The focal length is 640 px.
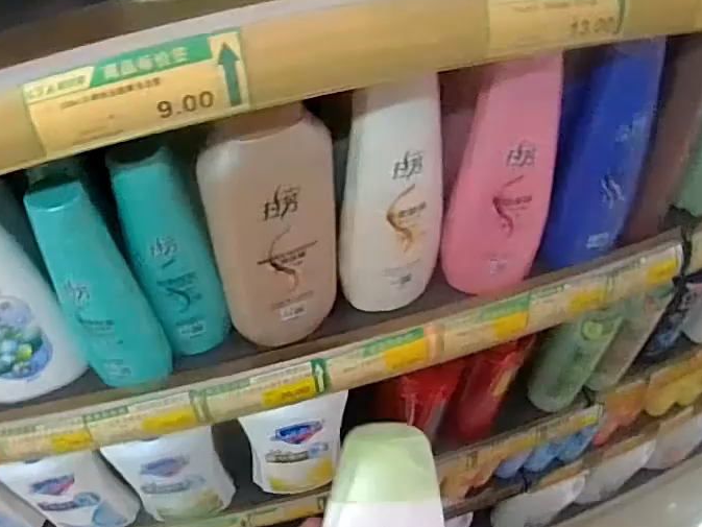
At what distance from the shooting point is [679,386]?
0.97m

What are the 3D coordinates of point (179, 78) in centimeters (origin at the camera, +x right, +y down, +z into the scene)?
(-6.6, -7.3, 23.8)

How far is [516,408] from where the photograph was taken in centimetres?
77.1

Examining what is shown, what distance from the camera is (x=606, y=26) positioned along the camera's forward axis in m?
0.29

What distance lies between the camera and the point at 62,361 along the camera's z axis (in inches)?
16.21

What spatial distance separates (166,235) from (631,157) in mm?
325

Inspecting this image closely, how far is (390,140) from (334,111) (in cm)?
3.7

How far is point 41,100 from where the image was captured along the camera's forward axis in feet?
0.73

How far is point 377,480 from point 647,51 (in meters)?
0.30

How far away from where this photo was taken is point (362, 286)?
1.510 feet

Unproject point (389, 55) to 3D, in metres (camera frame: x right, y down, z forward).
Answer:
(0.019, -0.089, 0.268)

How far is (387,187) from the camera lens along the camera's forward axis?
386 millimetres

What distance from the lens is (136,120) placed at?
243 mm

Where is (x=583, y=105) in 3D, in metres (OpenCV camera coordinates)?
(0.158, -0.100, 0.396)

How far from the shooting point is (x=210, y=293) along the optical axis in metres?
0.41
